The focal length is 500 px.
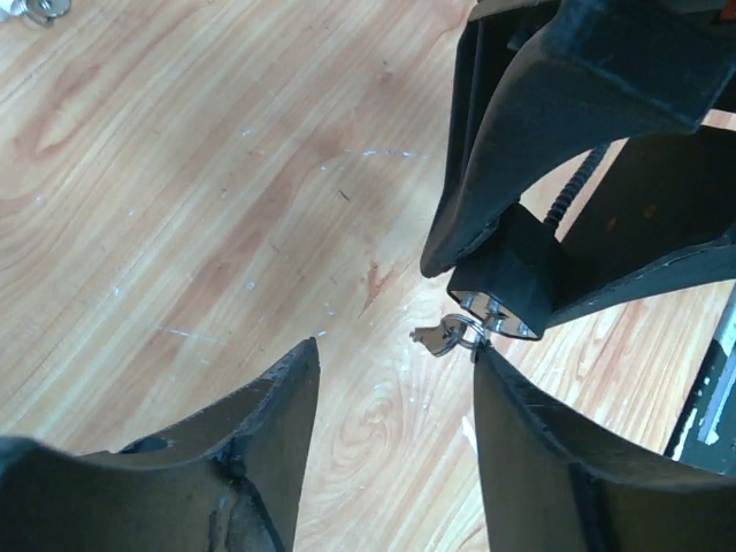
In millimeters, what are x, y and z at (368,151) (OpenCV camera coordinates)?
(0, -65, 260)

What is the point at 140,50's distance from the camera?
23.6 cm

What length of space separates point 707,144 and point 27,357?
0.252 m

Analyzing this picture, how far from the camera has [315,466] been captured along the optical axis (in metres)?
0.234

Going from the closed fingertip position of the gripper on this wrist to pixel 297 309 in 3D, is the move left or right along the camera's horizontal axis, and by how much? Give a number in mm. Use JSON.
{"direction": "left", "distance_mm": 40}

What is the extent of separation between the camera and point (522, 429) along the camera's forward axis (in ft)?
0.263

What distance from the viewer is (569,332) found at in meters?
0.279

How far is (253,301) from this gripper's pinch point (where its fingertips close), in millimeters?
105

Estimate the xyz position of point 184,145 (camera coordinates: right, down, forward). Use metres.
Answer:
(-0.085, -0.061, 0.236)

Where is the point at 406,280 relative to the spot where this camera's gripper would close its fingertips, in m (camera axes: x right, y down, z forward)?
(0.014, -0.017, 0.108)

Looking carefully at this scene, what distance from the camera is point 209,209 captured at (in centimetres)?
23.6

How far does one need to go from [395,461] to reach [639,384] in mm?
158

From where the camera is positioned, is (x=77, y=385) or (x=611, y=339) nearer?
(x=77, y=385)

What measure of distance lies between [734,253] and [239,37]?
0.768 ft

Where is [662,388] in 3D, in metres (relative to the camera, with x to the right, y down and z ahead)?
(0.180, 0.068, 0.292)

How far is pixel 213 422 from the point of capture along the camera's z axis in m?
0.080

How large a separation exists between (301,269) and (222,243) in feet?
0.127

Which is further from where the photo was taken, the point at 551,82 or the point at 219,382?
the point at 219,382

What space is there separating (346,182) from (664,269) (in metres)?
0.167

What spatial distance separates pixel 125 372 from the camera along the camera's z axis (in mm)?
218

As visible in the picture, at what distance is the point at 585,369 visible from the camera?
0.279m

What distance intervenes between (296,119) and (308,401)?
160mm

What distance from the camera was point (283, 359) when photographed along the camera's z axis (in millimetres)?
115

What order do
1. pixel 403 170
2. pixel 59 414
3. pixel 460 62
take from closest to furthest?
pixel 460 62 < pixel 59 414 < pixel 403 170

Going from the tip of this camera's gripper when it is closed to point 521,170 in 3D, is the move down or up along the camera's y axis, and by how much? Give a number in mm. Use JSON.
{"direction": "up", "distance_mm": 41}

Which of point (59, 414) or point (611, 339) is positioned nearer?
point (59, 414)

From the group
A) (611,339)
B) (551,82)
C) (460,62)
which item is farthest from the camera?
(611,339)
